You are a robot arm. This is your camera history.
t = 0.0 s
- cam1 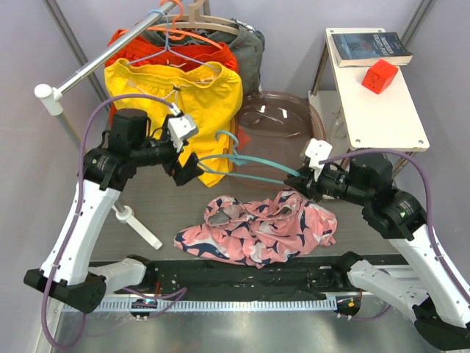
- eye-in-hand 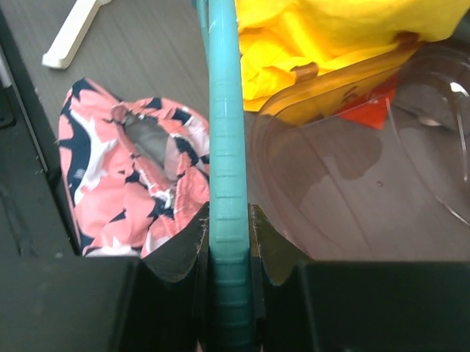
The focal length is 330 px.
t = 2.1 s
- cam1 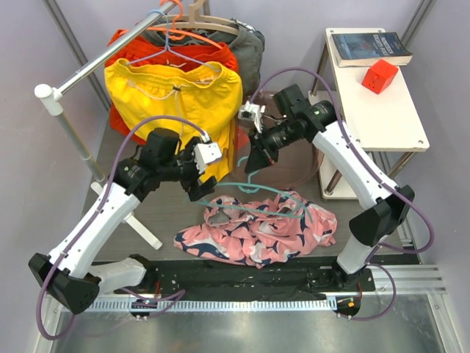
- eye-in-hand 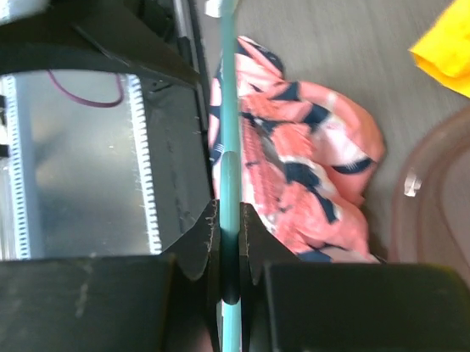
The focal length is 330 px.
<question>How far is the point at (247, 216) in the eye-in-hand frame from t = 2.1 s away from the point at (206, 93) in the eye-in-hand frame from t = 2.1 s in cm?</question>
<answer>~40.5 cm</answer>
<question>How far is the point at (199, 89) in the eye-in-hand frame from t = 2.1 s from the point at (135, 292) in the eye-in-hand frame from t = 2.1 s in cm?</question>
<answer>~49.2 cm</answer>
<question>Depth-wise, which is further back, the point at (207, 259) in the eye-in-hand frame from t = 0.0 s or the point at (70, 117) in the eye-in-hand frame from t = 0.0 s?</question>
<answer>The point at (70, 117) in the eye-in-hand frame from t = 0.0 s</answer>
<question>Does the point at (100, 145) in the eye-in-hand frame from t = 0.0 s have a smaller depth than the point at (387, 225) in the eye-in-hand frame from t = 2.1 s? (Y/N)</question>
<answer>N</answer>
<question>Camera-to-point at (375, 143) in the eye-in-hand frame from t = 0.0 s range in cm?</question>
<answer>~54.9 cm</answer>
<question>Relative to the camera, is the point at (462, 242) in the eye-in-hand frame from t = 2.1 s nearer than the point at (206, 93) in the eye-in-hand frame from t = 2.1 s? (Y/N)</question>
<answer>Y</answer>
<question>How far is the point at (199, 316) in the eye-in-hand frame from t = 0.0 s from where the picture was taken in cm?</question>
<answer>~7.4 cm</answer>
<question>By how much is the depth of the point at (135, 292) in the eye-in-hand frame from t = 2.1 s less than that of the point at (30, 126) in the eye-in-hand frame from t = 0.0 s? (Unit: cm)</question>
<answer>46.2 cm</answer>
